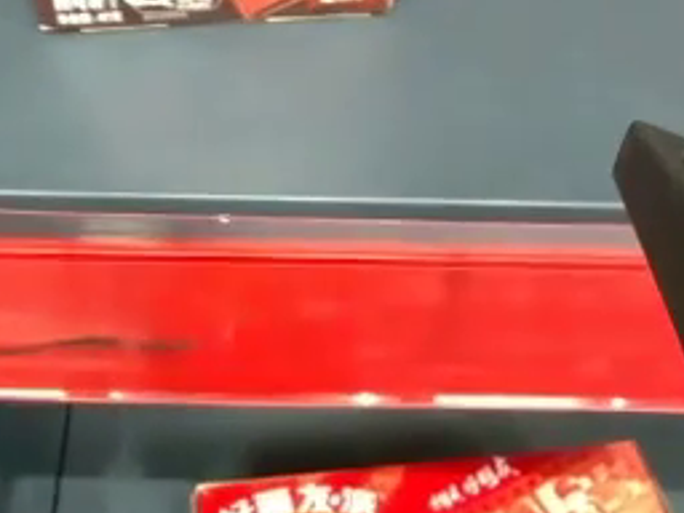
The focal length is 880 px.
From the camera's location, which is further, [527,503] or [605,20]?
[527,503]

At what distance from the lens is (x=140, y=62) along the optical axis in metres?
0.21

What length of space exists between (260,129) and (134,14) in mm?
47

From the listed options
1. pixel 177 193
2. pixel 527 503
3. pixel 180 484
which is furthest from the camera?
pixel 180 484

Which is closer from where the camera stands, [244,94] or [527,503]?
[244,94]

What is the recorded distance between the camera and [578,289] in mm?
198

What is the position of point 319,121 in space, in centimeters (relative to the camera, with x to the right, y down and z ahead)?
(-0.6, -3.2, 20.6)

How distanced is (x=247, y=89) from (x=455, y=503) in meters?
0.33

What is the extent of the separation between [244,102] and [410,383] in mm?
77

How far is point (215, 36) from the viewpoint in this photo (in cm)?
21.9

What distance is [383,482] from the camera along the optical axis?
481mm

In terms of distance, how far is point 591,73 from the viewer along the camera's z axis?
22.5 centimetres

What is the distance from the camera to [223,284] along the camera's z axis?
0.19m

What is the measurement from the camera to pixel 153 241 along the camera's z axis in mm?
181

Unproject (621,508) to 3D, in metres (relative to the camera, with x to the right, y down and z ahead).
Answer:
(0.143, 0.130, 0.490)

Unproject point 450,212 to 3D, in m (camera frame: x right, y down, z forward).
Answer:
(0.023, -0.010, 0.198)

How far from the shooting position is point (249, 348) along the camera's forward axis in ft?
0.65

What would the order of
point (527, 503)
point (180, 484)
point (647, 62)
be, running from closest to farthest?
point (647, 62)
point (527, 503)
point (180, 484)

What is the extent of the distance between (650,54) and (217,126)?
11.3cm

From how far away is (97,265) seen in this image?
0.18 m

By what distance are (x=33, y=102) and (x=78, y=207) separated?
0.03 meters

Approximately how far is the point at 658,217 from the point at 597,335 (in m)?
0.09

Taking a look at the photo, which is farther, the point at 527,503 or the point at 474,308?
the point at 527,503
